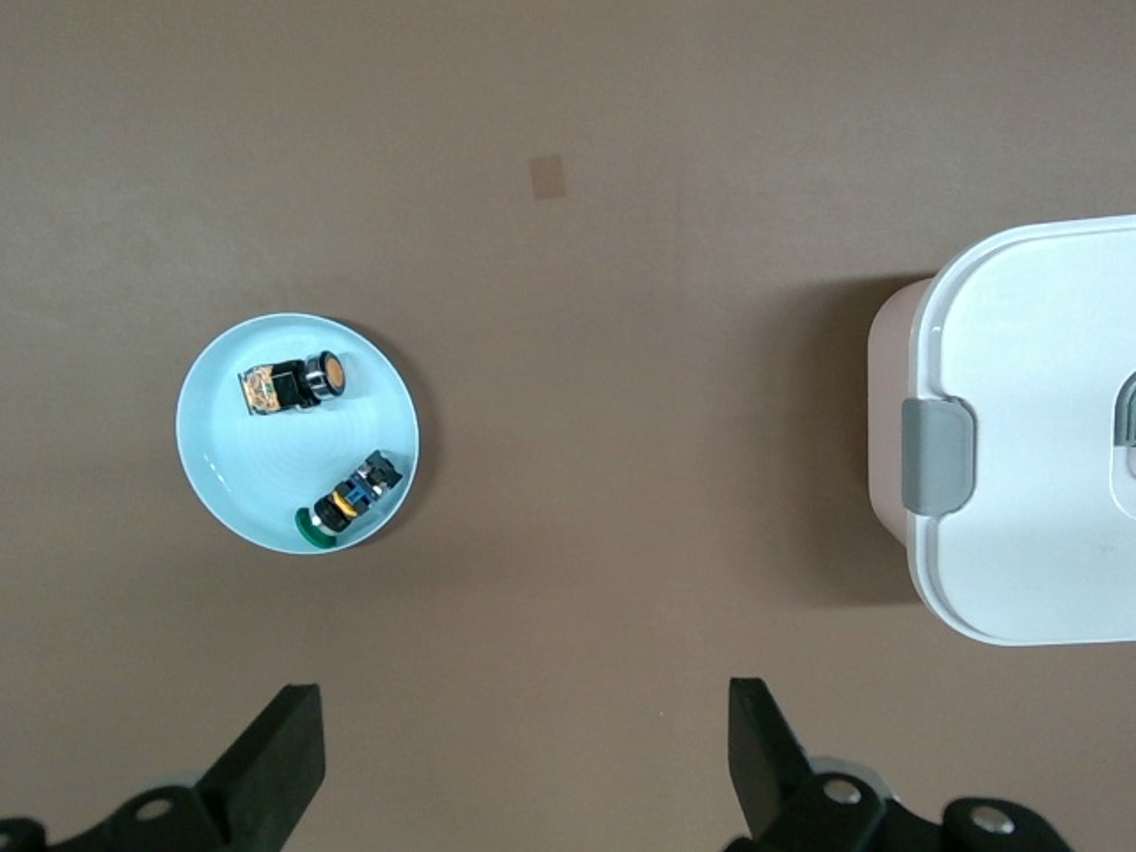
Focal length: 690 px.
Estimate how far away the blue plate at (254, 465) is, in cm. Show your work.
Actual span: about 18.6 cm
Opposite edges: (176, 433), (418, 433)
Apparent span = 418 - 176 = 242 px
Depth = focal length * actual span / apparent span = 690 * 18.6 / 242 = 53.0 cm
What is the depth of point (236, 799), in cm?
11.4
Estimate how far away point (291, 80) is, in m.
0.494
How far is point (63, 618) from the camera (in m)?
0.570
